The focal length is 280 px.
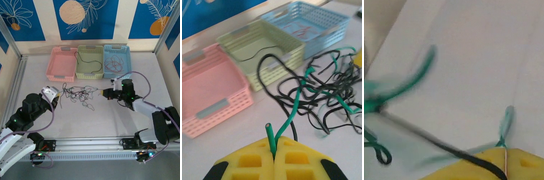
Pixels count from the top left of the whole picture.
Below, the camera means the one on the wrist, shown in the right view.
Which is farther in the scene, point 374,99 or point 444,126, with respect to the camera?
point 374,99

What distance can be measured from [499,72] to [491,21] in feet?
0.266

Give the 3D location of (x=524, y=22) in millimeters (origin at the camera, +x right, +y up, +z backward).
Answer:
(76, 73, -293)

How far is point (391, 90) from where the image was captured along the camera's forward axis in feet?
1.723

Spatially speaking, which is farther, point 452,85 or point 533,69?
point 452,85

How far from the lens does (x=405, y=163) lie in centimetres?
39.8

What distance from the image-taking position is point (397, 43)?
0.590 m

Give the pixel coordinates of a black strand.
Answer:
(430,141)

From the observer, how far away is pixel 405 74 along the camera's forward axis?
1.633ft

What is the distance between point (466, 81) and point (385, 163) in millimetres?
188

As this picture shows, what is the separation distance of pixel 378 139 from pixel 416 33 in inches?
7.55

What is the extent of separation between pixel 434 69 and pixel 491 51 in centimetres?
12.2

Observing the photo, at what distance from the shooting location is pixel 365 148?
0.528 metres

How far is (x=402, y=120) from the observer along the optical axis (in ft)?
1.467

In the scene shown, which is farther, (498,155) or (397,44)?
(397,44)

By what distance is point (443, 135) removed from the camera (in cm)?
34.8

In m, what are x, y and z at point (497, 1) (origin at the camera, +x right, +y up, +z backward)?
(0.055, 0.114, -0.349)

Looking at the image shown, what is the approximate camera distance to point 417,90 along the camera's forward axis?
0.444 metres
